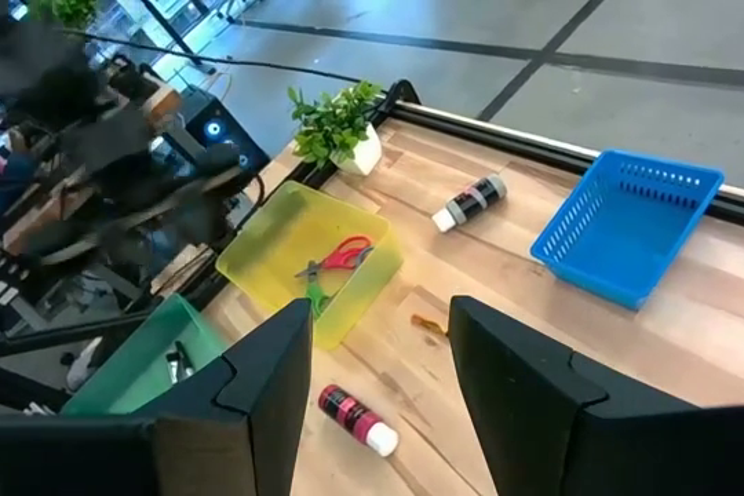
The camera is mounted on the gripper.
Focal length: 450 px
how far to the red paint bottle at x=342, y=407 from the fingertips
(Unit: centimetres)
41.5

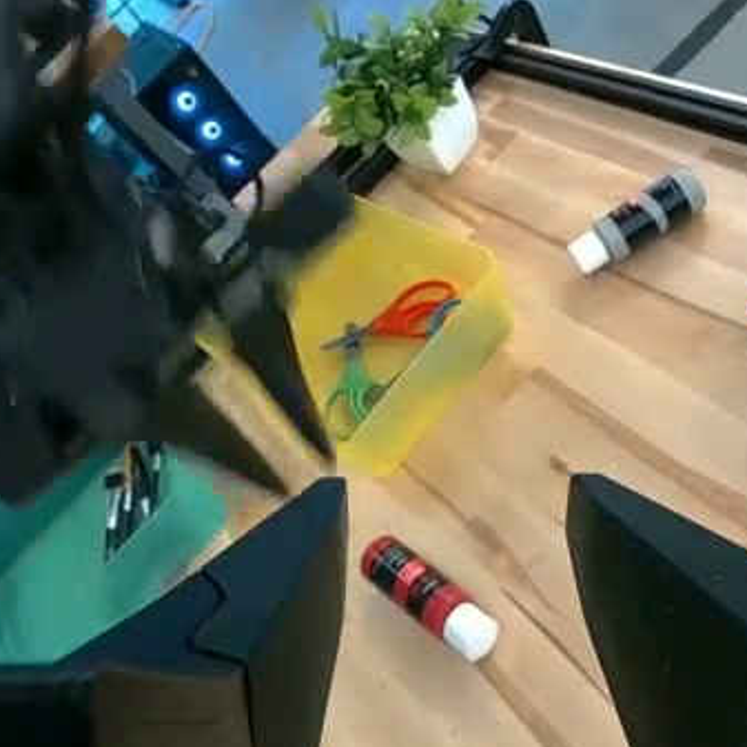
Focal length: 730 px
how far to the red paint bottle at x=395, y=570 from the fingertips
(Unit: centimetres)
36.5

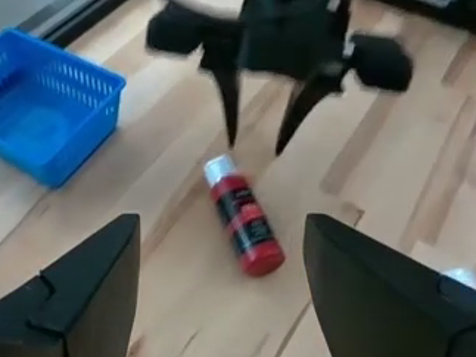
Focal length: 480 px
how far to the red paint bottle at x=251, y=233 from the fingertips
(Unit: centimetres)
25.1

